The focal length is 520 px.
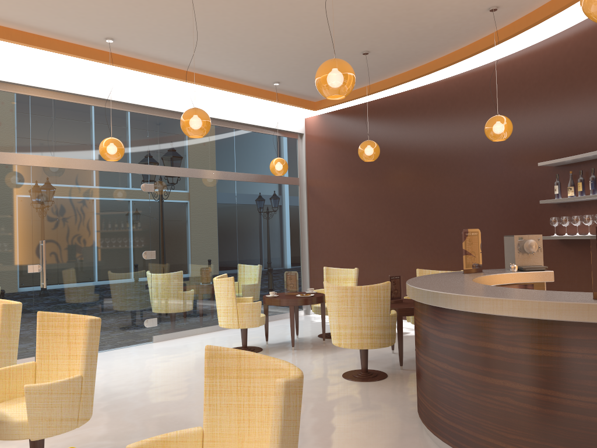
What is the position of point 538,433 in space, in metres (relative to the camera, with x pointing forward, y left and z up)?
(2.84, -1.32, -1.15)

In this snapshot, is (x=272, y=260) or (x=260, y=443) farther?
(x=272, y=260)

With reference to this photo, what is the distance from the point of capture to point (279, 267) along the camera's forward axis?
31.2 ft

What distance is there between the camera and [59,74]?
22.2 feet

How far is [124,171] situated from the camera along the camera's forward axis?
7.43 meters

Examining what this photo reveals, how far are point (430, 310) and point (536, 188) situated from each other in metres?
3.67

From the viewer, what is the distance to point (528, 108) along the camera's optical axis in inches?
257

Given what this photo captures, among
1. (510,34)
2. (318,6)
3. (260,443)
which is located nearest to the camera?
(260,443)

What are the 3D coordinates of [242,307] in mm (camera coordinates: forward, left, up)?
(6579, 716, -1065)

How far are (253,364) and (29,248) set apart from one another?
536cm

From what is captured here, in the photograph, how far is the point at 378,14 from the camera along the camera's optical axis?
591 cm

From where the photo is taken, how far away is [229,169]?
879 cm

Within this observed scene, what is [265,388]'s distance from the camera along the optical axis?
2.13 m

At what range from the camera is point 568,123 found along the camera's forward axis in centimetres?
599

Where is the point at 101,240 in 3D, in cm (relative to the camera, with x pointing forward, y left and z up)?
(715, 273, -22)

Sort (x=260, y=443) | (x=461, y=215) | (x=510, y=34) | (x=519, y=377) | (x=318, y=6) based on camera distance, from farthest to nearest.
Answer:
1. (x=461, y=215)
2. (x=510, y=34)
3. (x=318, y=6)
4. (x=519, y=377)
5. (x=260, y=443)

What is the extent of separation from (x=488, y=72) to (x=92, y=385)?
628 centimetres

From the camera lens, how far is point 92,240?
706 cm

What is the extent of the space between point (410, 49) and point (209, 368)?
5986 mm

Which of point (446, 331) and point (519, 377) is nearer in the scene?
point (519, 377)

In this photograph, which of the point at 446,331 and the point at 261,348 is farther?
the point at 261,348

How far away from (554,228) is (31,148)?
6550 millimetres

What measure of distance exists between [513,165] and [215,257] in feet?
15.5
